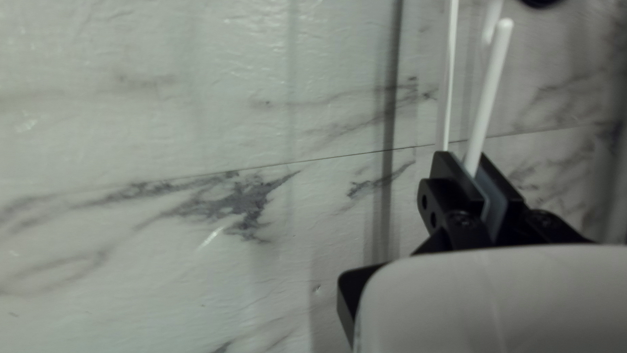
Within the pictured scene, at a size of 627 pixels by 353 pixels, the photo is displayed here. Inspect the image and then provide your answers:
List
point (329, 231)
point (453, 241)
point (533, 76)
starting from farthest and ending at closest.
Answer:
point (533, 76)
point (329, 231)
point (453, 241)

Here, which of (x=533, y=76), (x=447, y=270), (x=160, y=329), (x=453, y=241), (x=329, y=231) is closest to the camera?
(x=447, y=270)

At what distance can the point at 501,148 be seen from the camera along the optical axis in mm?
379

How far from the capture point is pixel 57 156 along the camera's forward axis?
17.4 cm

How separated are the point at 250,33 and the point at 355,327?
18.6 centimetres

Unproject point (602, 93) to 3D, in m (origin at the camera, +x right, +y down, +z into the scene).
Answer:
(0.399, -0.121, 0.482)

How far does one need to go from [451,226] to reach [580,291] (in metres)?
0.043

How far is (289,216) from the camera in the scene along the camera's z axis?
0.827ft

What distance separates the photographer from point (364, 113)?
0.885 ft

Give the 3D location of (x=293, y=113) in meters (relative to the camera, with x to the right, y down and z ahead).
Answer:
(-0.015, -0.046, 0.238)

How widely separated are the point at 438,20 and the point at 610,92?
1.242 feet

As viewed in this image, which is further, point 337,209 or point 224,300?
point 337,209

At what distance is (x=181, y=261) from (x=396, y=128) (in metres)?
0.193

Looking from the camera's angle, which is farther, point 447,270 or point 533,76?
point 533,76

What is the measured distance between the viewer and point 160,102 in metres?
0.194

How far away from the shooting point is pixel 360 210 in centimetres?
28.7

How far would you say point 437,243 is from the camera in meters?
0.108

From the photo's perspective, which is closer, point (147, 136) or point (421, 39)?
point (147, 136)

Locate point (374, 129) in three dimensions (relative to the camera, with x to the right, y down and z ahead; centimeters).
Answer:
(4.8, -4.1, 27.8)

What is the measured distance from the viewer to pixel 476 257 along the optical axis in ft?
0.253

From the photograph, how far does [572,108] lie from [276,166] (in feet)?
1.390

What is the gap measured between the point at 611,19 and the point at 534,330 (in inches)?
22.87

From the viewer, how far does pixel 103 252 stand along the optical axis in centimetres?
19.3
